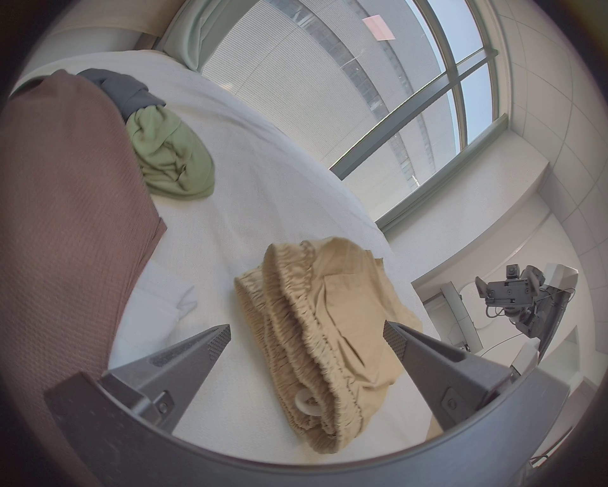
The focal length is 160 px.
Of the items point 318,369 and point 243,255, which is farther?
point 243,255

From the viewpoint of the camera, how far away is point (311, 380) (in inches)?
3.30

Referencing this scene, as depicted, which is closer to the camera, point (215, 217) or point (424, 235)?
point (215, 217)

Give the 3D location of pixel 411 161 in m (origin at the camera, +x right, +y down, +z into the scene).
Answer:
(1.189, -0.904, 1.495)

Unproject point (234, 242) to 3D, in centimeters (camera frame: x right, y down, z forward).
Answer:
(-7.1, -0.2, 16.0)

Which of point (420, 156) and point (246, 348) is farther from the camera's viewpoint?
point (420, 156)

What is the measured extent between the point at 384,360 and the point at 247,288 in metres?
0.186

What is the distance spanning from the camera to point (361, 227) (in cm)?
67.9

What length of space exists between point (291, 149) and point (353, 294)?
2.223 ft

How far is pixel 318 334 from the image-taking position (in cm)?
10.0

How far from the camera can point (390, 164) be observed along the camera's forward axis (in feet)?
4.834

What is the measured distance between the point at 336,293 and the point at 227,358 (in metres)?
0.136

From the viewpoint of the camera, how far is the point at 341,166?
4.524 ft

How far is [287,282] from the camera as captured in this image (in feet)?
0.328

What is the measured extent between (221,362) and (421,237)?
7.226 feet

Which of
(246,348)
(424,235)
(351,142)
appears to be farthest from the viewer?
(424,235)

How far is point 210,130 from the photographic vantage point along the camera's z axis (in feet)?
0.795

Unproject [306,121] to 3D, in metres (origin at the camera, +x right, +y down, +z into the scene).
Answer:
(0.016, -0.907, 1.050)

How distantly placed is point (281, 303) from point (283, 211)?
19.0cm

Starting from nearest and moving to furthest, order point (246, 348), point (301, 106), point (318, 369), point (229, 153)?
point (318, 369)
point (246, 348)
point (229, 153)
point (301, 106)

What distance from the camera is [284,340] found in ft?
0.308

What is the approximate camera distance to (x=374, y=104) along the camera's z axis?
40.25 inches

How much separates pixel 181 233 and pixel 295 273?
10.4 cm
